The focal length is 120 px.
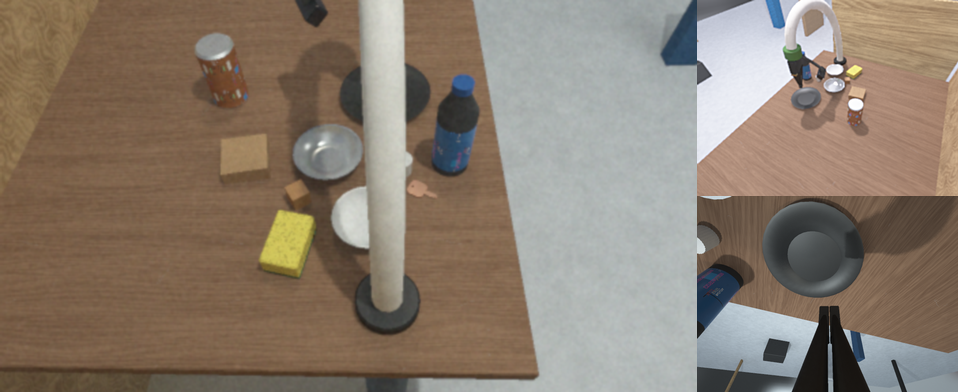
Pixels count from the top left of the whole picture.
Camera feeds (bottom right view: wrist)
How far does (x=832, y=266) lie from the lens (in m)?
0.215

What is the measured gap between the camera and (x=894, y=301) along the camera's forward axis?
281mm

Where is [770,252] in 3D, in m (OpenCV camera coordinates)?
(-0.092, -0.067, 0.189)

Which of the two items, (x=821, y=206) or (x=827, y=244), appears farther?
(x=827, y=244)

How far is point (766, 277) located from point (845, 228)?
17.5 cm

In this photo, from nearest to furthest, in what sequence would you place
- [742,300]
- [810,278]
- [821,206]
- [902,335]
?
[821,206] < [810,278] < [742,300] < [902,335]

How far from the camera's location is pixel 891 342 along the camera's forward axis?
1.972m

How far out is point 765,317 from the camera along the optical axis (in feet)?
5.069

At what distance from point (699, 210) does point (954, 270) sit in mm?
426

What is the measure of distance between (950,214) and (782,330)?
6.340ft

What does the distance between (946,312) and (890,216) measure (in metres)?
0.305

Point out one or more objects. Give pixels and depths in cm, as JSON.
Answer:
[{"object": "cap", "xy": [706, 239], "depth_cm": 16.8}, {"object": "plate", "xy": [812, 249], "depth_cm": 19.4}]

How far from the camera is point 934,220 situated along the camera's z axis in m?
0.168

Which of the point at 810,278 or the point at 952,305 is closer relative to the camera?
the point at 810,278

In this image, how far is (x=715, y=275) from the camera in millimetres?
199

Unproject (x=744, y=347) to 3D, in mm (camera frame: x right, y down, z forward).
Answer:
(-1557, 1006, 2217)

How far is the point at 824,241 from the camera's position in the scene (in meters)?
0.185

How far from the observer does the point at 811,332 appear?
1.800 metres
